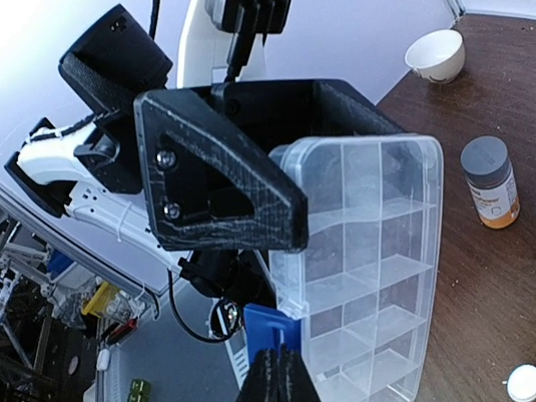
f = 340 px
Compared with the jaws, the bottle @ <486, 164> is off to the right.
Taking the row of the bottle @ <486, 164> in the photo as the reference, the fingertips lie below it.
